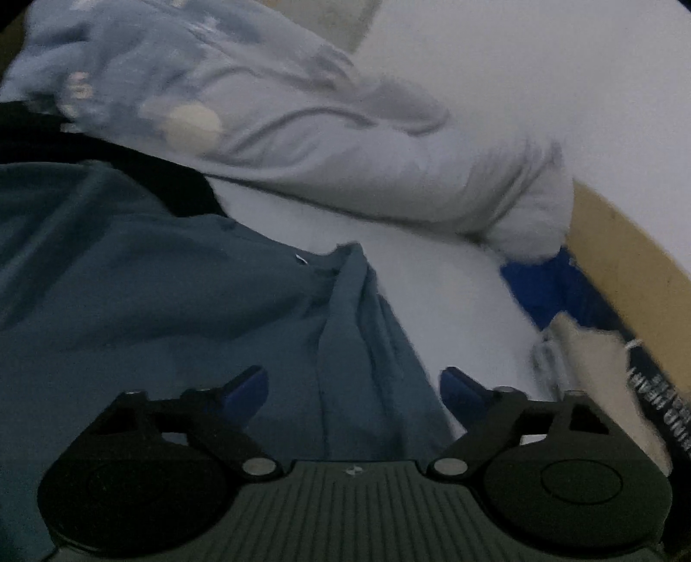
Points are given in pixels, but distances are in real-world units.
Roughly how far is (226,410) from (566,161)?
2.949 feet

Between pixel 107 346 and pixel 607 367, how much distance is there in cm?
58.8

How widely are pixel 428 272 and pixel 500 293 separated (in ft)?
0.644

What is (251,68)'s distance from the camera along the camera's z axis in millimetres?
377

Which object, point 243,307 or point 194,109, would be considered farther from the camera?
point 194,109

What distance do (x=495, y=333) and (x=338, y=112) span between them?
1.310 feet

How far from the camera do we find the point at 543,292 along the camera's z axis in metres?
0.651

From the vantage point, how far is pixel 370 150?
0.448 metres

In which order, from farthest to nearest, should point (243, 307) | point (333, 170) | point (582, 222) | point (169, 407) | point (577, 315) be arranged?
point (582, 222)
point (577, 315)
point (333, 170)
point (243, 307)
point (169, 407)

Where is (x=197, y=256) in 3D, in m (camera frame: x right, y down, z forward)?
(-0.108, -0.027, 0.201)

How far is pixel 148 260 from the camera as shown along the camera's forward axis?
17.7 cm

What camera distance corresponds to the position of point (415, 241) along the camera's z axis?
51.7cm

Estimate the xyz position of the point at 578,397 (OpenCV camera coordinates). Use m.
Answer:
(0.072, 0.033, 0.082)

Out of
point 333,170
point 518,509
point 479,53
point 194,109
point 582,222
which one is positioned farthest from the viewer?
point 582,222

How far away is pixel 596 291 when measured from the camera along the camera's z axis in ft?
2.437

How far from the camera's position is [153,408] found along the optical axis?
0.251 ft

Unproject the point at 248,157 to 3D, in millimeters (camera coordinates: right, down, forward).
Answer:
(-147, -192, 400)

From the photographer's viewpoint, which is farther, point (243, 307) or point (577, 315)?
point (577, 315)

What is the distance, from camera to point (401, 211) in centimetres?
53.6

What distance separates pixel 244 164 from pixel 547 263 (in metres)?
0.773

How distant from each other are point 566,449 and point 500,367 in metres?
0.335

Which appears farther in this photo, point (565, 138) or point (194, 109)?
point (565, 138)

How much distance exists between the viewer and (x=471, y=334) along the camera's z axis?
38.2 centimetres
